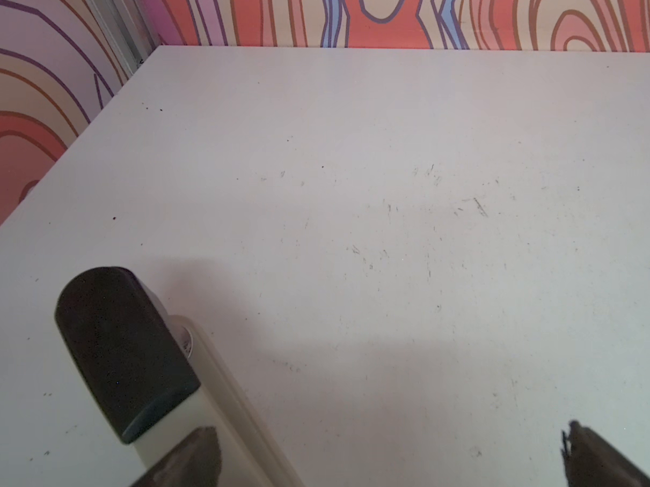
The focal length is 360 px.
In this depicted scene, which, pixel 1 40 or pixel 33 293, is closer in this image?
pixel 33 293

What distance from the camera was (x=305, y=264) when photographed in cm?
21.6

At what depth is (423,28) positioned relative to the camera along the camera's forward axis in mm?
382

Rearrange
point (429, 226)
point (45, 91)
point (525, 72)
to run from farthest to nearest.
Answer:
point (45, 91) → point (525, 72) → point (429, 226)

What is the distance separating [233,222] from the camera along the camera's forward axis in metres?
0.245

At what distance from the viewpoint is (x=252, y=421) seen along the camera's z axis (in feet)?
0.539

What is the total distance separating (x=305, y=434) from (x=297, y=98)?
0.260 m

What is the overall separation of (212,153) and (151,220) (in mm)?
67

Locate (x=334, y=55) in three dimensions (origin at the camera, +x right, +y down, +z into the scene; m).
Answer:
(0.012, -0.180, 0.372)

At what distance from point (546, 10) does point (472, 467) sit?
16.43 inches

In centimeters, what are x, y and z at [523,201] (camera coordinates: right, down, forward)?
(13.4, -2.6, 22.3)

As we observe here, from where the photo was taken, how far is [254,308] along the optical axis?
0.668 ft

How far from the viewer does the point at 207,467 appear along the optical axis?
99 millimetres

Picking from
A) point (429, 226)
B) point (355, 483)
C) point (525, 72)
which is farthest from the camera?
point (525, 72)

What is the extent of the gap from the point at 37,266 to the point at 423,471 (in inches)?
9.52

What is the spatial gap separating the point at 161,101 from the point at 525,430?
35.9cm

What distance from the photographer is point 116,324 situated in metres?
0.141

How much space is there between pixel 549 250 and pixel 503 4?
0.947 ft

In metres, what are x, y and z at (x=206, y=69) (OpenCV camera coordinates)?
(-0.111, -0.158, 0.376)

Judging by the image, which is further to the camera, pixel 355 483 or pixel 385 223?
pixel 385 223

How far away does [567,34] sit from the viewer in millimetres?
356

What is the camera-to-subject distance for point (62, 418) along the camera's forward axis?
18.5 centimetres

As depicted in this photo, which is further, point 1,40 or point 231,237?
point 1,40
